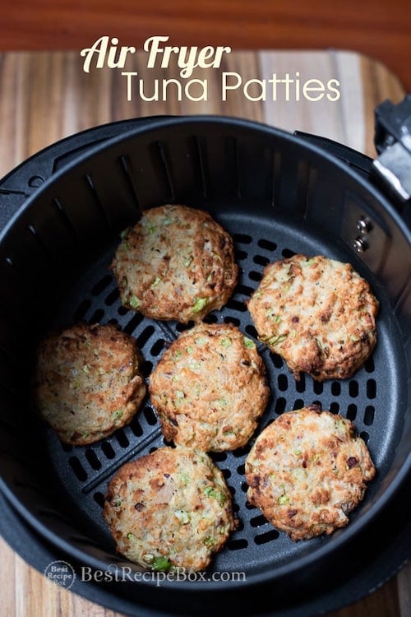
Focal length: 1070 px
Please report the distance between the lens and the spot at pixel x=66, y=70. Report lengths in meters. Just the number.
0.651
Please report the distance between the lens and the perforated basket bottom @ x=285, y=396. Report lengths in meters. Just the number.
0.573
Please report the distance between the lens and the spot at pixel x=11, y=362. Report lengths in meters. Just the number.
0.570
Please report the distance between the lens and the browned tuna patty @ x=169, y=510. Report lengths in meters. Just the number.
0.541
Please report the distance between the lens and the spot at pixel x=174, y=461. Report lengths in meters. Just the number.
0.549
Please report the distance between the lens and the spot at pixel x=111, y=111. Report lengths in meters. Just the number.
0.649
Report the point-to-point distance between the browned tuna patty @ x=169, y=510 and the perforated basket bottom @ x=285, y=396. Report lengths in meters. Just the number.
0.088
